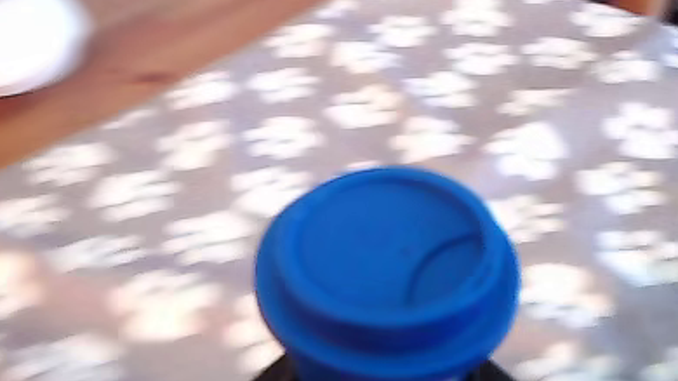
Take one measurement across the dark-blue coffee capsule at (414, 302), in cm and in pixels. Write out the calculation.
Physical size ≈ 3.2 cm
Opposite edges: (290, 359), (517, 257)
Apparent size = √((517 - 290)² + (359 - 257)²) = 249 px
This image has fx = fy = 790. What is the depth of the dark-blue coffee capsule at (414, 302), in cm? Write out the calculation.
Distance = focal length × physical size / apparent size = 790 × 3.2 / 249 = 10.2 cm
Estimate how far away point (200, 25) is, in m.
0.49
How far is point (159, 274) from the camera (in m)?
0.32
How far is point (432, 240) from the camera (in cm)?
10.2
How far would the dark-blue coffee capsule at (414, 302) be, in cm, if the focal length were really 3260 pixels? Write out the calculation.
Distance = focal length × physical size / apparent size = 3260 × 3.2 / 249 = 41.9 cm
